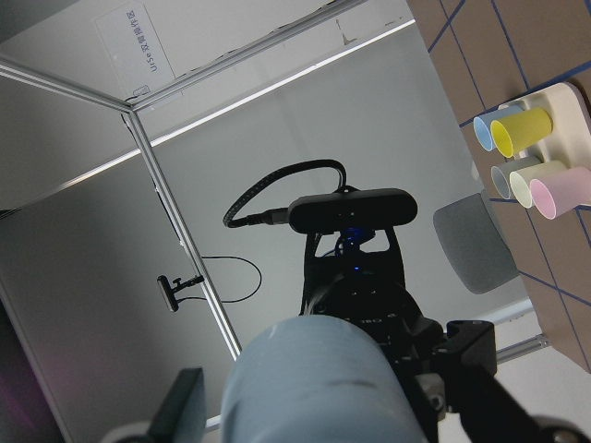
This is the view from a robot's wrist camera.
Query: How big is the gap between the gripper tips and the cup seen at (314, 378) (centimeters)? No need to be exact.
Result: roughly 4cm
